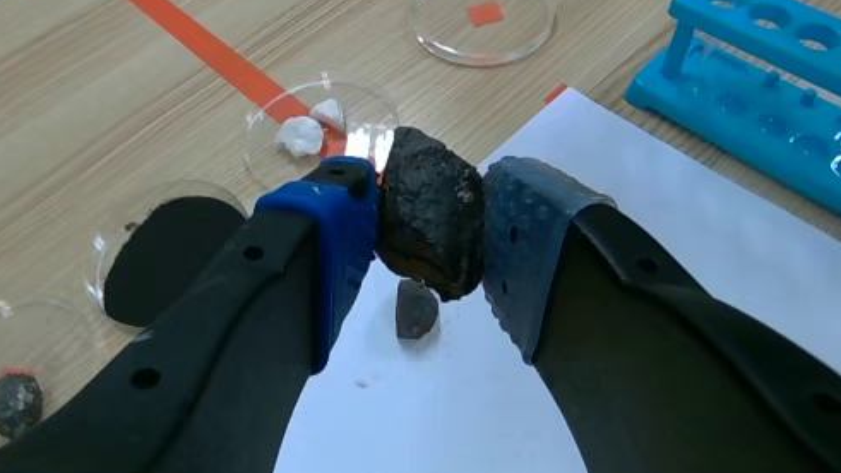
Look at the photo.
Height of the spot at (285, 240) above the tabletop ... 21cm.
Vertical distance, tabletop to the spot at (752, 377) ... 22cm.
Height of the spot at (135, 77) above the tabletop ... 0cm.
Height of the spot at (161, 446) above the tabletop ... 23cm.
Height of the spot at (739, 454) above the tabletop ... 21cm.
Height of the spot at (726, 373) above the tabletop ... 22cm.
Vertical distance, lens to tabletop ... 30cm.
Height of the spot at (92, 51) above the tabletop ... 0cm.
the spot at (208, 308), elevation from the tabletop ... 22cm.
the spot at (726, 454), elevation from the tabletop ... 21cm.
